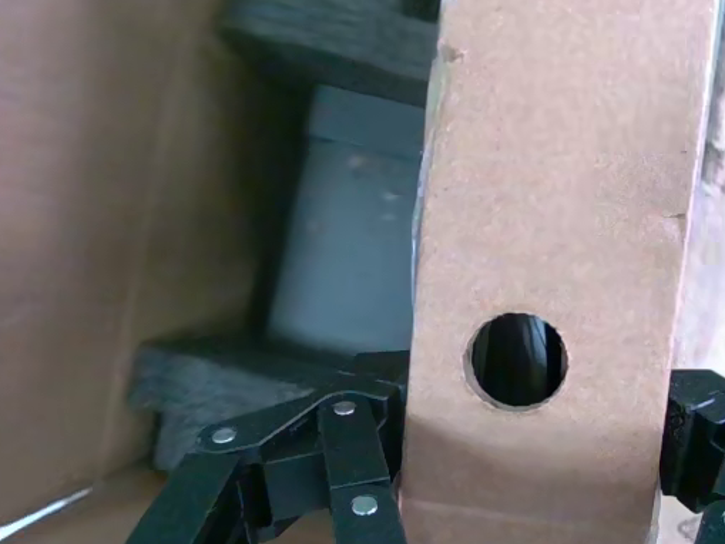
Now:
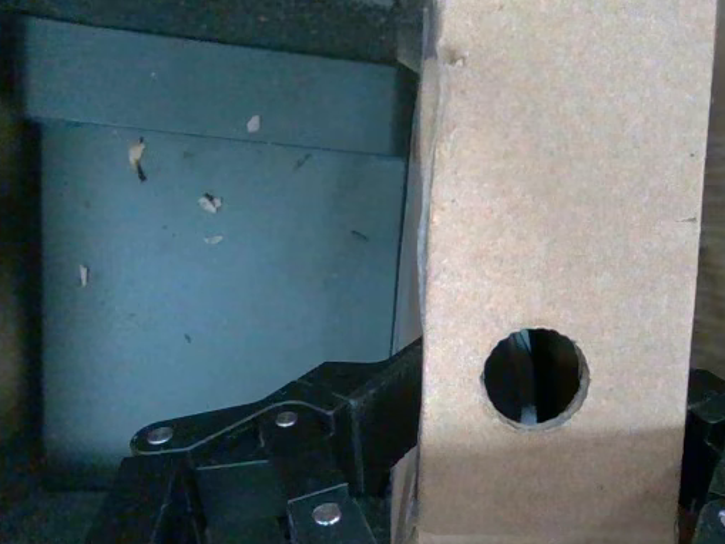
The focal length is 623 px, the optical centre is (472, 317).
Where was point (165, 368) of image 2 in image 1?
[343, 292]
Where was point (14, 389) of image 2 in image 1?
[258, 287]
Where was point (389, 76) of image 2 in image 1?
hidden
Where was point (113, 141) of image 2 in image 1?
[345, 153]
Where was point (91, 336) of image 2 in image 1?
[307, 264]
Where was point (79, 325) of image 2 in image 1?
[301, 256]
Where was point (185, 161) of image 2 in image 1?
[384, 170]
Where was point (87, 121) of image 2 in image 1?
[336, 140]
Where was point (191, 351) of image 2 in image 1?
[361, 284]
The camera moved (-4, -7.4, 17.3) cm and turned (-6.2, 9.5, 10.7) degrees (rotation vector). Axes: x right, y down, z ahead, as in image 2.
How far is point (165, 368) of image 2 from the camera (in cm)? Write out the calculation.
Same point in image 1: (343, 292)
Lens distortion: small
With the camera's turn undone = (343, 292) rotated by (6.2, -9.5, -10.7) degrees = (220, 257)
Parallax in y = 257 - 368 = -111 px
Pixels from centre = 257 - 317 = -60 px
Depth = (focal length · move down - pixels from centre · move ahead) / parallax = (623 · (-7.4) - (-60) · 17.3) / (-111) = (-4610.2 - (-1038)) / (-111) = -3572.2 / (-111) = 32.2 cm
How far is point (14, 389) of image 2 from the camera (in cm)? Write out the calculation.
Same point in image 1: (258, 287)
Lens distortion: small
With the camera's turn undone = (258, 287) rotated by (6.2, -9.5, -10.7) degrees = (124, 268)
Parallax in y = 268 - 389 = -121 px
Pixels from centre = 268 - 317 = -49 px
Depth = (focal length · move down - pixels from centre · move ahead) / parallax = (623 · (-7.4) - (-49) · 17.3) / (-121) = (-4610.2 - (-847.7)) / (-121) = -3762.5 / (-121) = 31.1 cm
